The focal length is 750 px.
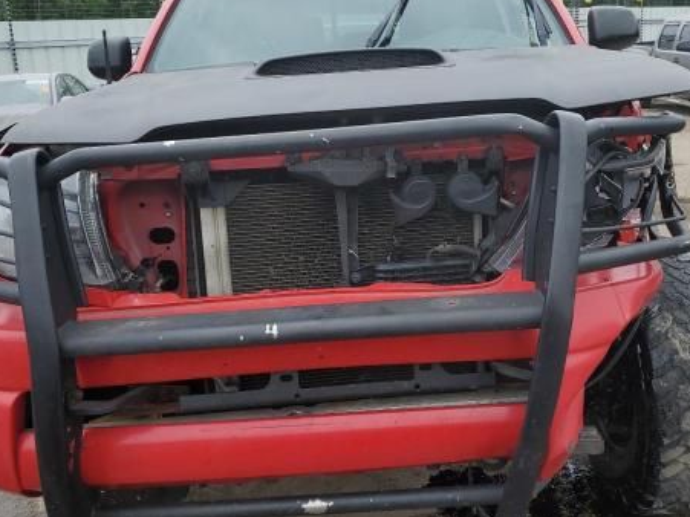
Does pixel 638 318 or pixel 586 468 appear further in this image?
pixel 586 468

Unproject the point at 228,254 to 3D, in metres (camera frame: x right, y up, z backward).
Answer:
(-0.31, 0.01, -2.04)

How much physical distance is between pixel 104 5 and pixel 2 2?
5.89m

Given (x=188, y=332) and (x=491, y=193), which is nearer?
(x=188, y=332)

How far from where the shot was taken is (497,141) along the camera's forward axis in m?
1.94

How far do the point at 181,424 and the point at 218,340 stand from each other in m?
0.27

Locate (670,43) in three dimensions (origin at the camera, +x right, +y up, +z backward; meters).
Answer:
(5.98, 3.94, -13.60)

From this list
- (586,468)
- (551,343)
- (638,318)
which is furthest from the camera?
(586,468)

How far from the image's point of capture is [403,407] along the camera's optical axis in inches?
69.4

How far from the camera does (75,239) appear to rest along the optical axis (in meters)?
1.94

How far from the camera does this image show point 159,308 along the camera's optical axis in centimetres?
181

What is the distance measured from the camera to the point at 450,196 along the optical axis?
197cm

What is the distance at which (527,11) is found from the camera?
10.6ft

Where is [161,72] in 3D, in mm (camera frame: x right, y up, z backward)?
(-742, 752, -3038)

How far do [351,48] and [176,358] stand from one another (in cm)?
166

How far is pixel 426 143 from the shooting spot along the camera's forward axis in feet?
5.47

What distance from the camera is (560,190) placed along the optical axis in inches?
64.6

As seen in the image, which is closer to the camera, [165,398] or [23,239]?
[23,239]

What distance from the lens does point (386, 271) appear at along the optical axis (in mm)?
2007

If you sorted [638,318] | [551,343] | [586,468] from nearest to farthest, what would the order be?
[551,343] → [638,318] → [586,468]

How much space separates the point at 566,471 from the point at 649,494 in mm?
621

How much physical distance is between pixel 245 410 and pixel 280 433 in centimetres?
16

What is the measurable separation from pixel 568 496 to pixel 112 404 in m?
1.68
